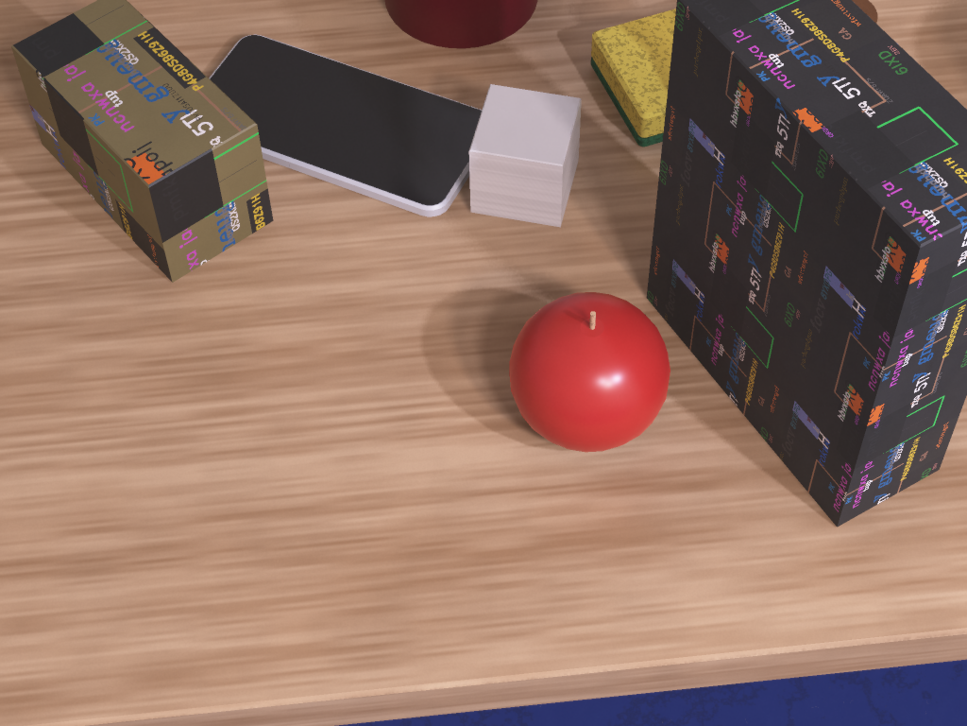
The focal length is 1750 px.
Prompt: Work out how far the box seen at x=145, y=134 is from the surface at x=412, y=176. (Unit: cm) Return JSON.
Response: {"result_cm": 14.3}

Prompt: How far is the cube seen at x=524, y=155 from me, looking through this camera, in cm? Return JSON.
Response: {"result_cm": 86.5}

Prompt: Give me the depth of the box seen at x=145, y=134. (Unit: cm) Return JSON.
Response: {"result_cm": 84.1}

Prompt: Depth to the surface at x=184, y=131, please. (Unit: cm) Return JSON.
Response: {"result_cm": 84.2}

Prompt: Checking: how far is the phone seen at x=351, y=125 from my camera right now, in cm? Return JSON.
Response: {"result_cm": 93.2}

